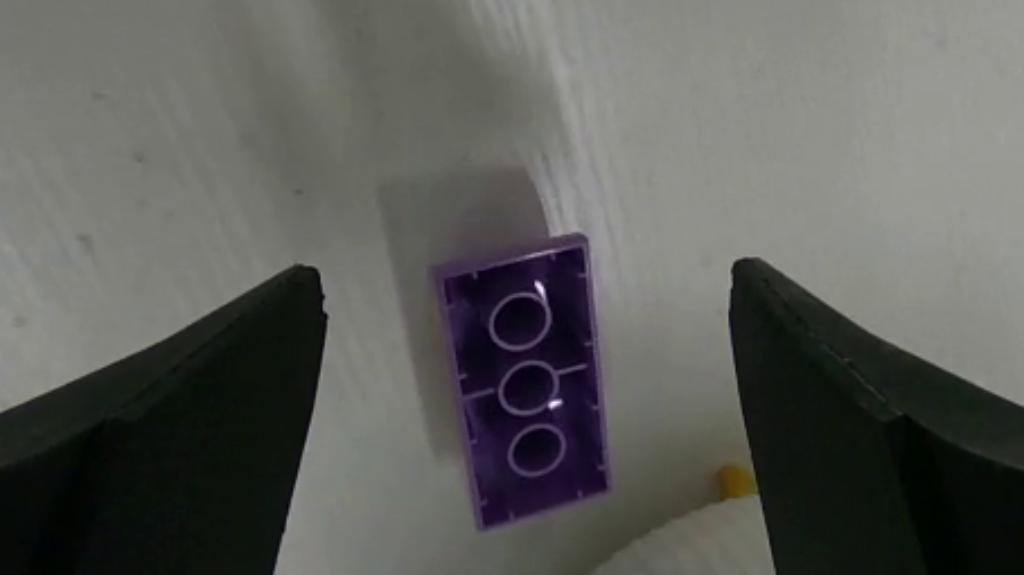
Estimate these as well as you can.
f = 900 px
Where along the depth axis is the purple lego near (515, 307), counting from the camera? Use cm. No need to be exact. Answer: 19
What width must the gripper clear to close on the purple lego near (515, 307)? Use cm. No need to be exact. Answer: 3
